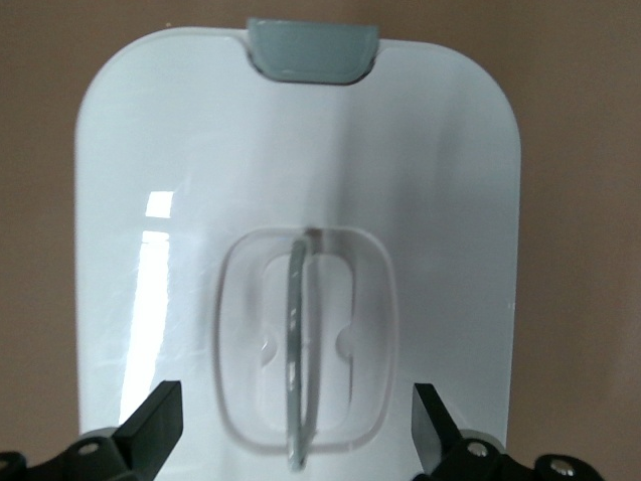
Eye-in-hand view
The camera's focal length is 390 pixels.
point (531, 230) depth (from camera)	353 millimetres
point (624, 371) camera depth	376 millimetres
camera depth of point (378, 423)	233 millimetres
d(point (182, 366), point (378, 423))	122 millimetres
depth to point (231, 108)	224 millimetres
depth of point (280, 65)	218 millimetres
